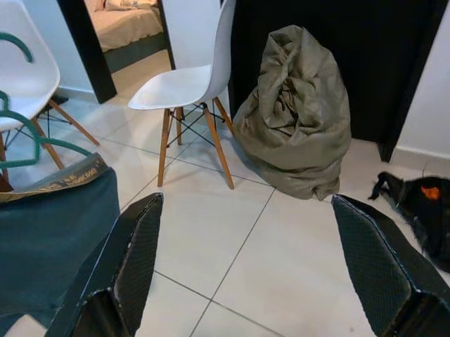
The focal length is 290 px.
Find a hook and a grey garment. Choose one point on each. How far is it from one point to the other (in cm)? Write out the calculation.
Hook: at (27, 54), depth ≈ 126.2 cm
Grey garment: at (292, 122), depth ≈ 104.2 cm
Offset in the image plane ≈ 116.7 cm
Depth offset = 126.2 - 104.2 = 22.0 cm
Distance = √(offset in the image plane² + depth offset²) = √(116.7² + 22.0²) = 118.8 cm
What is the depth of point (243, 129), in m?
1.297
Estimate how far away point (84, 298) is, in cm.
6.2
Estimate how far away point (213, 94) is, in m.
1.029
